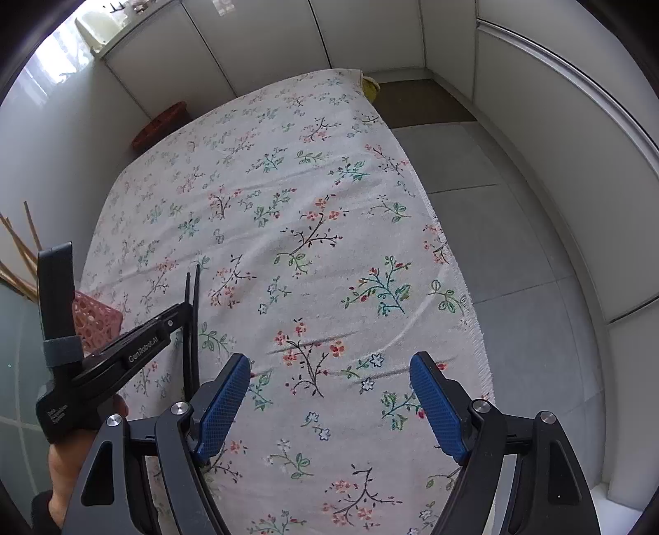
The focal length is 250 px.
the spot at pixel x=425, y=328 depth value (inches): 6.6
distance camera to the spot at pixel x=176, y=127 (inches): 24.2
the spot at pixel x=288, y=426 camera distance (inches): 6.5
